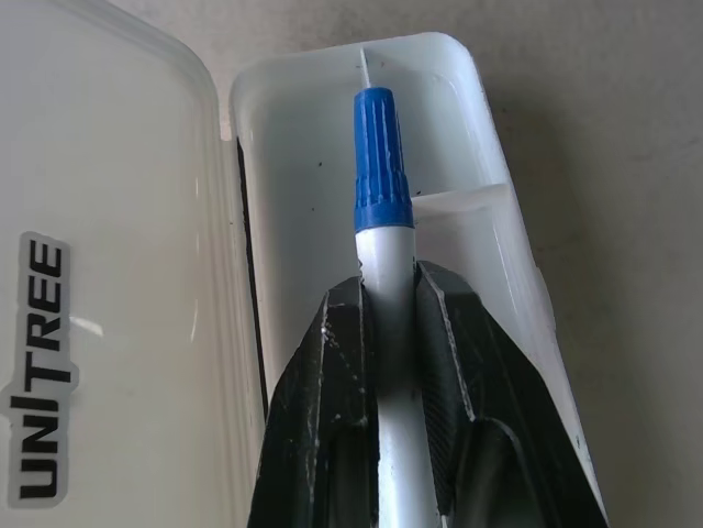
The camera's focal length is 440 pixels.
The estimated width of the ribbed blue cap is 11 mm.
The ribbed blue cap is at a depth of 99 mm.
